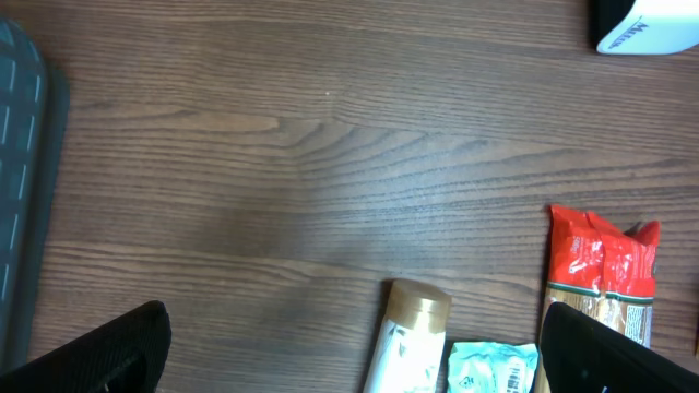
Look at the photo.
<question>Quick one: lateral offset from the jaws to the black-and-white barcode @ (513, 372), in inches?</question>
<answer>Right: 5.2 inches.</answer>
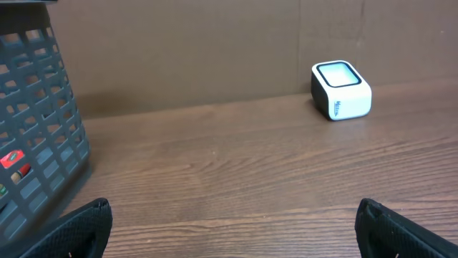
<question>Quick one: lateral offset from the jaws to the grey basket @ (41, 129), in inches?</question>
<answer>Left: 9.5 inches.</answer>
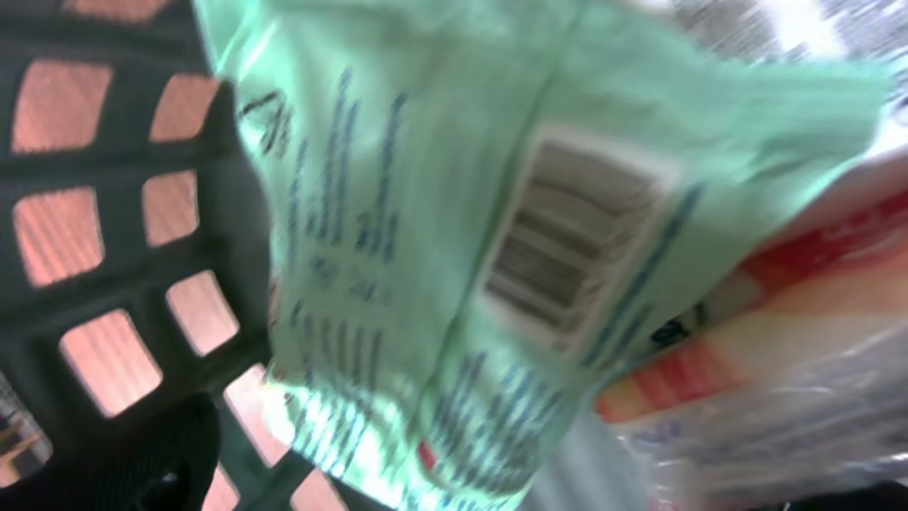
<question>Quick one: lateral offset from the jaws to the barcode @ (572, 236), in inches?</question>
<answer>Right: 0.6 inches.</answer>
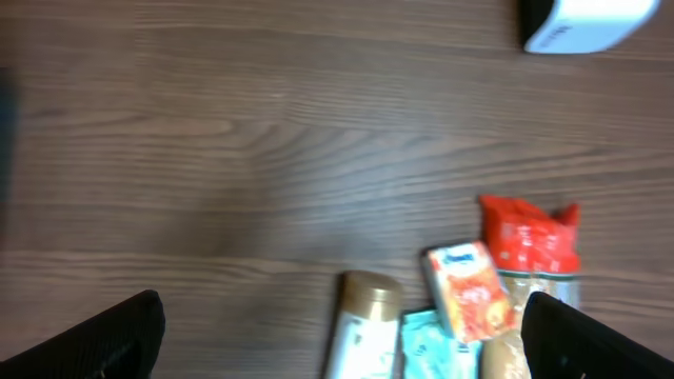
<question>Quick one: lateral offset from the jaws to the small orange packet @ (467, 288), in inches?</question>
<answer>Right: 4.2 inches.</answer>
